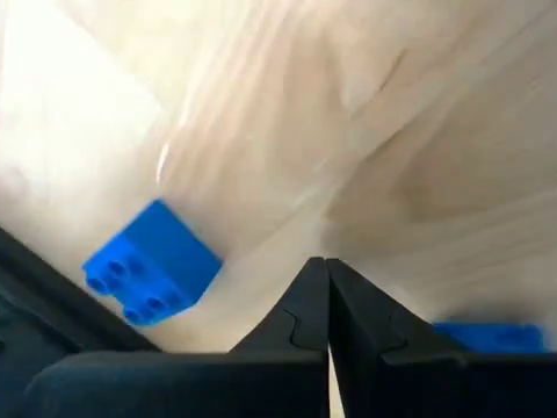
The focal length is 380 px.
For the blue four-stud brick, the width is 1.3 inches.
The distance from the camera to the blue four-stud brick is 4.5 inches.
